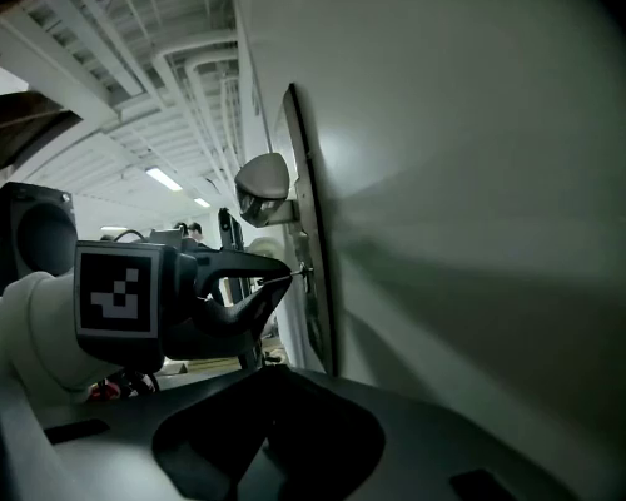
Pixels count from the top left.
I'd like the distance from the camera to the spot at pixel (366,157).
10.6 centimeters
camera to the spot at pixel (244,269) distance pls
17.1 centimeters
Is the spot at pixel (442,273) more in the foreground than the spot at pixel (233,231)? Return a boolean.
true
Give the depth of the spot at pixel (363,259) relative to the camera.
13.0 centimeters
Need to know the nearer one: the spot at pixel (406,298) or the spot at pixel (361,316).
the spot at pixel (406,298)
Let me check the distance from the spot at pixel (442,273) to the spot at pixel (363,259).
5.9 centimeters
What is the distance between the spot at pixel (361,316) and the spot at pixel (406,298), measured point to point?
5.5 centimeters
